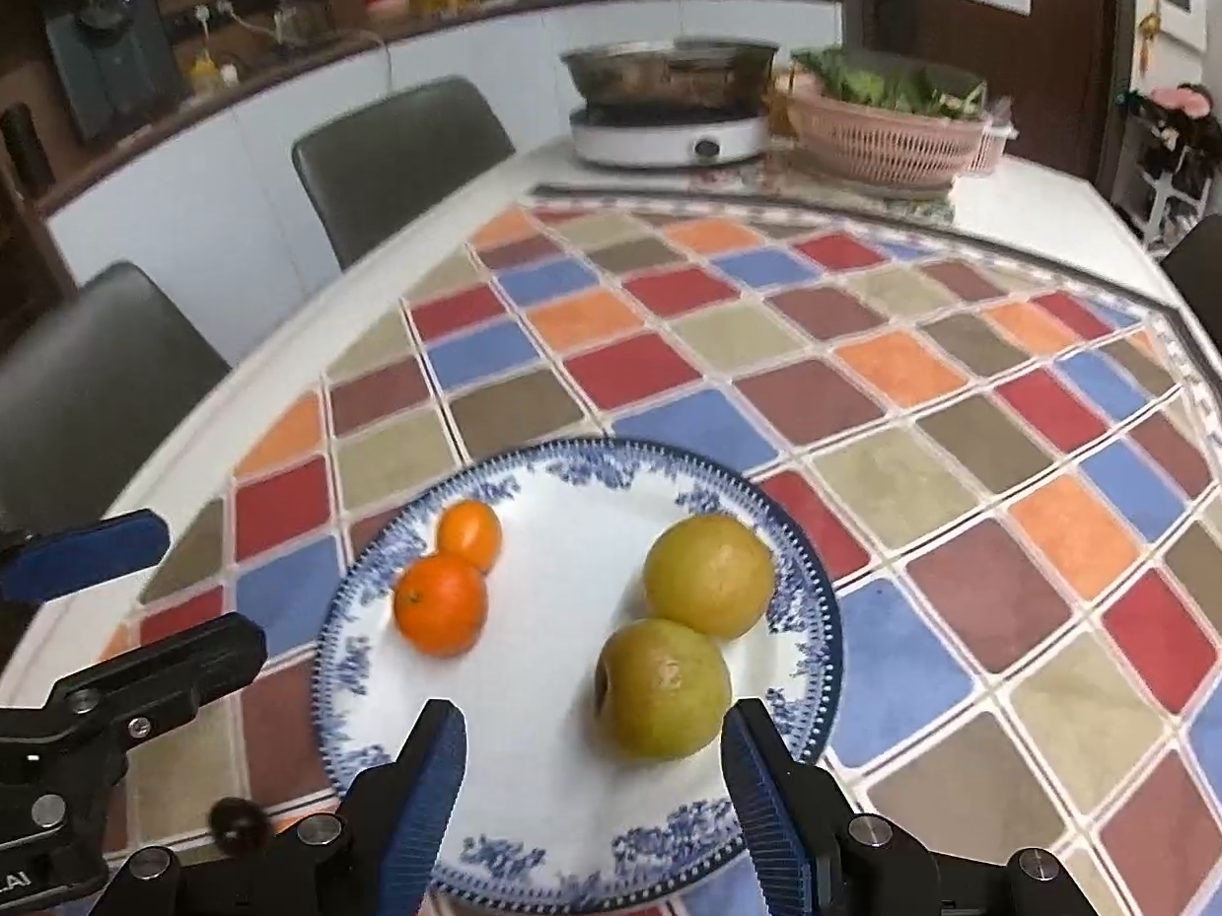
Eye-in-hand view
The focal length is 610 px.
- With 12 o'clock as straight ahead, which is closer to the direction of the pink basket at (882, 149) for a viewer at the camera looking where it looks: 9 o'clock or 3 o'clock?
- 3 o'clock
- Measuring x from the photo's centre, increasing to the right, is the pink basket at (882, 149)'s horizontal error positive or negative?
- Positive
